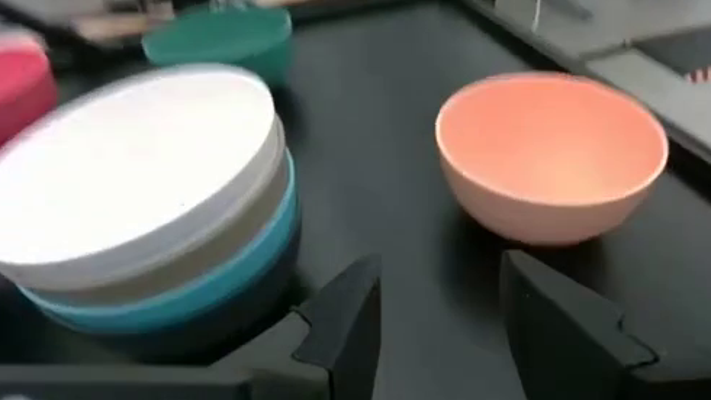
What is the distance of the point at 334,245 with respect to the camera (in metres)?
0.37

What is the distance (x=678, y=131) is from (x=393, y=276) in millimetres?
293

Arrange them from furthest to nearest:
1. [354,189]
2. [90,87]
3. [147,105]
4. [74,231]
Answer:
1. [90,87]
2. [354,189]
3. [147,105]
4. [74,231]

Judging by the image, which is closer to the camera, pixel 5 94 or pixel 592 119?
pixel 592 119

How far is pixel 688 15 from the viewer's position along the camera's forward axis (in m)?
2.72

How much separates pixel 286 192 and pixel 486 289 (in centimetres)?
15.8

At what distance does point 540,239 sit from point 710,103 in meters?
2.29

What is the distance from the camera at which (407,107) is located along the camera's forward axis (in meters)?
0.50

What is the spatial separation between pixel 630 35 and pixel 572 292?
10.174ft

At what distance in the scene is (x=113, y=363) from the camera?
309mm

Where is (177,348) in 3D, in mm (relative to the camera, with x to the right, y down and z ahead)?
(-87, 73, 243)

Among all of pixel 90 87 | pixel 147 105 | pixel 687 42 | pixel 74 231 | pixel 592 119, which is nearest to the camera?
pixel 74 231

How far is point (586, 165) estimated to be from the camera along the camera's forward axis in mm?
344

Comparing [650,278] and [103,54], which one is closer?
[650,278]

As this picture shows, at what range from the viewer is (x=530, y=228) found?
287 mm

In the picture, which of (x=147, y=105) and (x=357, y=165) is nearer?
(x=147, y=105)

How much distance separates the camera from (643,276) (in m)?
0.32

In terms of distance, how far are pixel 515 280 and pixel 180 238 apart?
15.5cm

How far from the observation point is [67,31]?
0.62 m

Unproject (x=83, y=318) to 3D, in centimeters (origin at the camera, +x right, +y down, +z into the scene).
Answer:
(-12.1, 5.3, 22.3)

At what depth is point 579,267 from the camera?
32.6 centimetres

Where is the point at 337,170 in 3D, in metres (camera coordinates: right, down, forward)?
(-0.015, -0.027, 0.437)

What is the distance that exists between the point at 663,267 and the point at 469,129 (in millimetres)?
174
